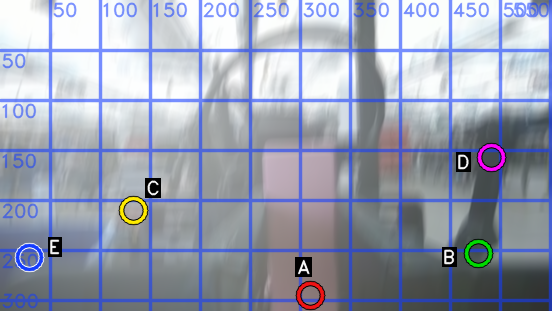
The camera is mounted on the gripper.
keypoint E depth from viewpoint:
49.8 cm.
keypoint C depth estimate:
187.9 cm.
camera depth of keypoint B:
65.4 cm.
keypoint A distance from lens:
9.9 cm.
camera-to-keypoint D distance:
73.2 cm.
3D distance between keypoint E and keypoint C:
149.0 cm.
